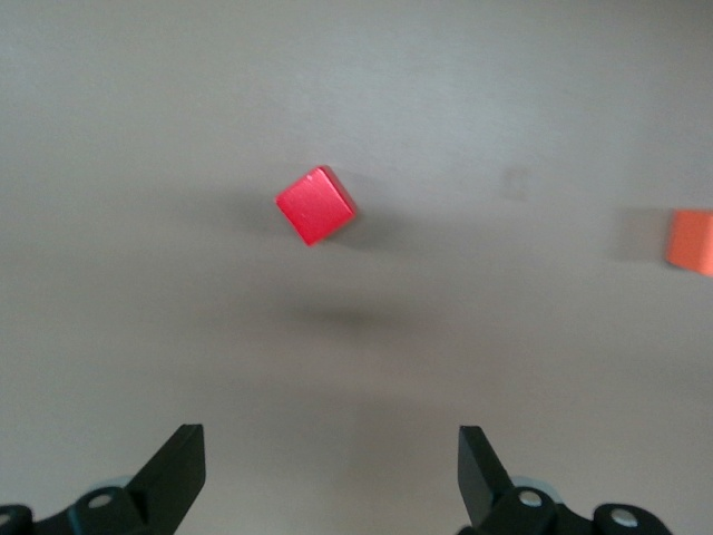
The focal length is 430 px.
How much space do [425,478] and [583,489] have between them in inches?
6.87

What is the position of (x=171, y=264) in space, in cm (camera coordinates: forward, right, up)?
(42.2, -18.5, 0.8)

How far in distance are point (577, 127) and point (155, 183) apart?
38.5 centimetres

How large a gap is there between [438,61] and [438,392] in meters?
0.32

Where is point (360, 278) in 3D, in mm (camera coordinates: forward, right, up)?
(418, 0, -6)

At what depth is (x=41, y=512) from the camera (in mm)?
505

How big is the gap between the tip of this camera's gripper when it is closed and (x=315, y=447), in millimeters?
334

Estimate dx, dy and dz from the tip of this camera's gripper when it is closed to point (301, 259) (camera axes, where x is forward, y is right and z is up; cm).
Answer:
(25.1, -4.6, 7.5)

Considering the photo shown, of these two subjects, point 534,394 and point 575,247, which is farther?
point 534,394

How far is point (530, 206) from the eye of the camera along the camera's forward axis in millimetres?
395

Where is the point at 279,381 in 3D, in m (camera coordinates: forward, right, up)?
(0.451, -0.084, -0.114)

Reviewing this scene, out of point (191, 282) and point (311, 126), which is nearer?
point (311, 126)

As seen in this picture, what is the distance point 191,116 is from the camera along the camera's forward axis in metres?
0.38

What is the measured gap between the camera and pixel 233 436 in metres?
0.47

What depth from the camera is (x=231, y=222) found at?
1.341 feet

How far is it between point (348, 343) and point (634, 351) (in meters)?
0.29

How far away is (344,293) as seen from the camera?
0.42m

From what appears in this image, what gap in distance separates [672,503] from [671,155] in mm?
376

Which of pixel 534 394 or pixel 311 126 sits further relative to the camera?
pixel 534 394

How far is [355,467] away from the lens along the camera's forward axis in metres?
0.47

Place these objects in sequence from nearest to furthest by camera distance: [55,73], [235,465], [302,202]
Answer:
[302,202], [55,73], [235,465]

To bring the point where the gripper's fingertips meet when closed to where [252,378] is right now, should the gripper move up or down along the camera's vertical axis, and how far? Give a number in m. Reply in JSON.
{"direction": "down", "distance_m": 0.049}

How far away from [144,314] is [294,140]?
0.763 feet

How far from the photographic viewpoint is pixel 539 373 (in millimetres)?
438

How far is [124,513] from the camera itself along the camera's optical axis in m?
0.10

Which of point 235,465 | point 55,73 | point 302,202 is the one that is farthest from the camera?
point 235,465

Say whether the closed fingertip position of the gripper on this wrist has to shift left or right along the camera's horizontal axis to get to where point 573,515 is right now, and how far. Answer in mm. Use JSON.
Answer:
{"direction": "right", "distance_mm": 63}
